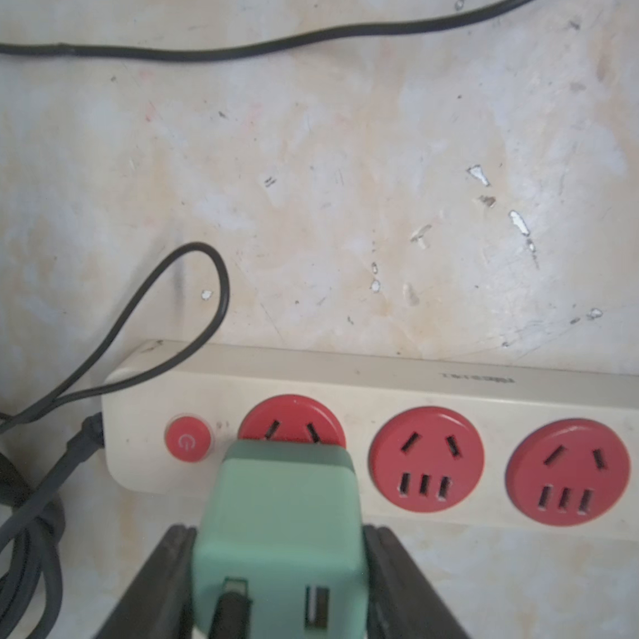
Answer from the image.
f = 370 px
For the fingers to point straight at the green adapter located at (277, 508), how much horizontal and vertical travel is needed? Measure in centimeters. right 0.3, up 1.2
